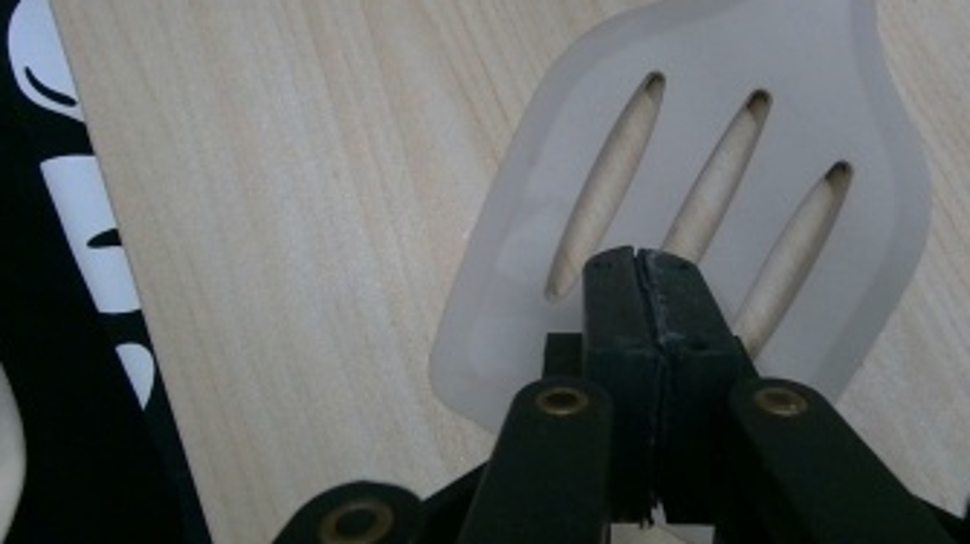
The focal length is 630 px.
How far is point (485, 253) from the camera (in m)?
0.121
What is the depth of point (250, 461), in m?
0.115
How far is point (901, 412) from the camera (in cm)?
11.2
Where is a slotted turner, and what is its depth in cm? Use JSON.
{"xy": [742, 68], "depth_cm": 12.6}
